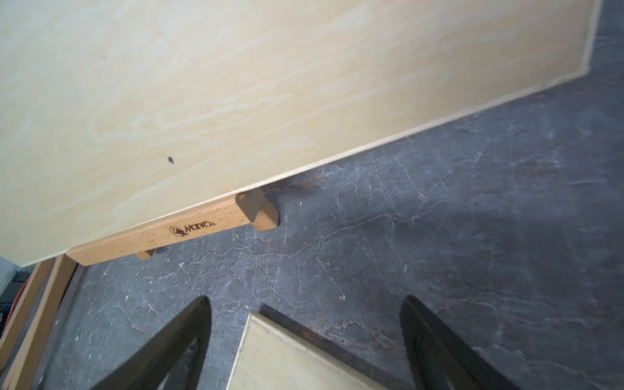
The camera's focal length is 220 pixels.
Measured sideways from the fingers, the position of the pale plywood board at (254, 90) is 26 millimeters to the left.
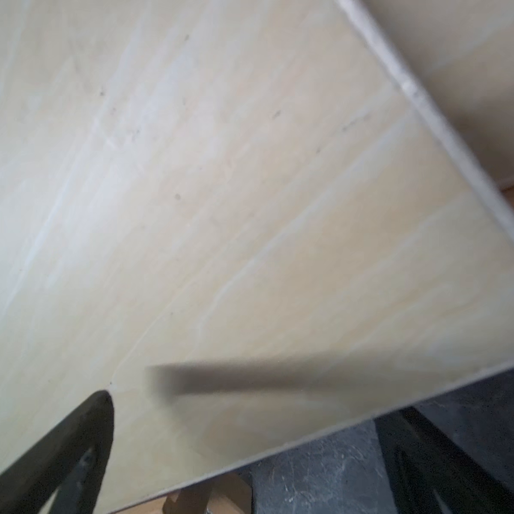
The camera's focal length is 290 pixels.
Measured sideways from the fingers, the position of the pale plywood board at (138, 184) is 34 millimeters to the left.
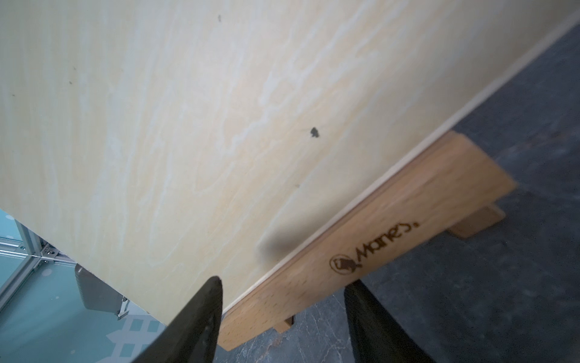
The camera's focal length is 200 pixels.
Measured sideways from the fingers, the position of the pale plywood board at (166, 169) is 67 millimeters to the left.
